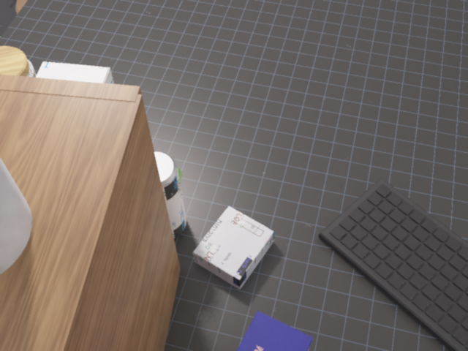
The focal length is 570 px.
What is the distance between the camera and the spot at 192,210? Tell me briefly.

The depth of the spot at 192,210 is 78.8cm.

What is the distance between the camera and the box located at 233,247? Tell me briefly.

The depth of the box located at 233,247 is 72.2cm.

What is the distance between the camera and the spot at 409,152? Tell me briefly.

The depth of the spot at 409,152 is 83.8cm.

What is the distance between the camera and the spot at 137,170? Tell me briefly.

The depth of the spot at 137,170 is 47.4cm.

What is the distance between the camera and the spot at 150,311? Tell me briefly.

The depth of the spot at 150,311 is 58.0cm.

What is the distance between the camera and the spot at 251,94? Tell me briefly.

The depth of the spot at 251,94 is 91.0cm.

